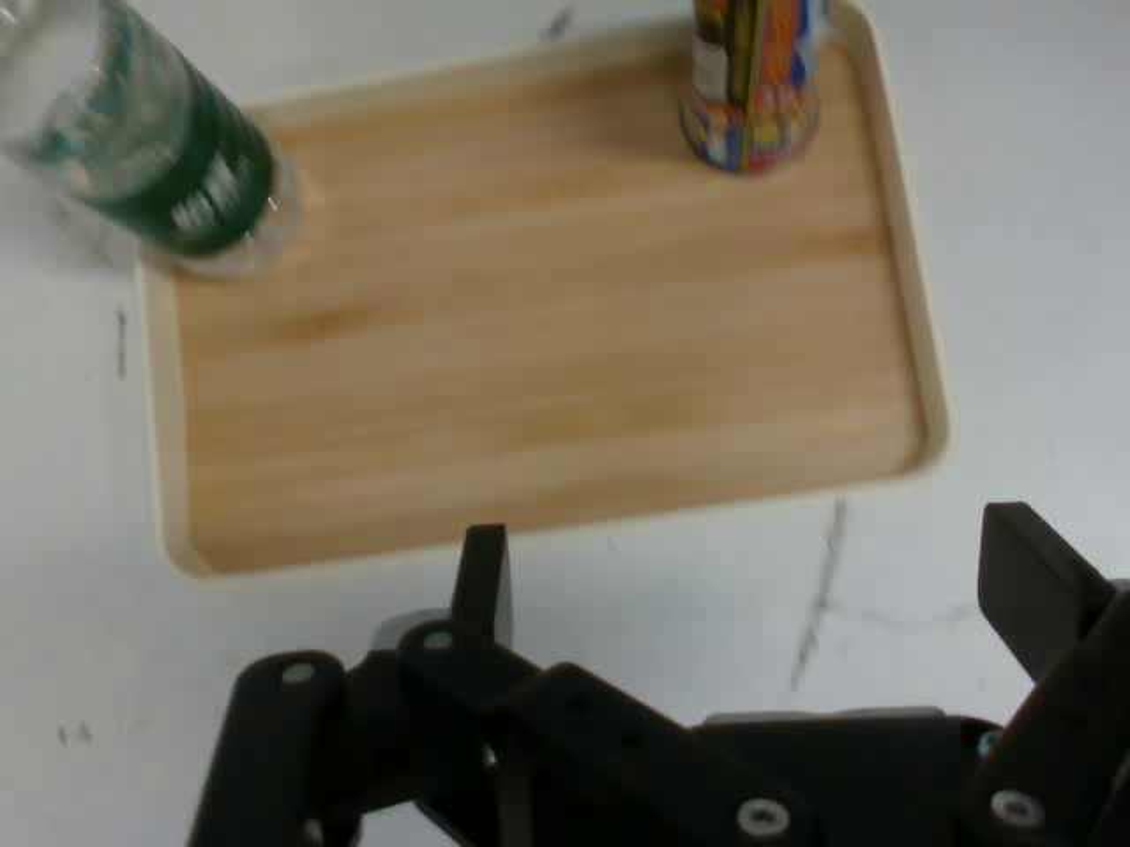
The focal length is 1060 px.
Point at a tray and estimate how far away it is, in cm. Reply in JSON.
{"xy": [532, 336], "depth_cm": 42.0}
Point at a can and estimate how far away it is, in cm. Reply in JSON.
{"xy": [758, 80], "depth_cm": 35.5}
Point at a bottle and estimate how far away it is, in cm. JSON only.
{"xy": [152, 142], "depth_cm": 33.1}
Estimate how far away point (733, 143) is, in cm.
39.3
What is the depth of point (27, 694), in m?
0.427
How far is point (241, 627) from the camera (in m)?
0.419
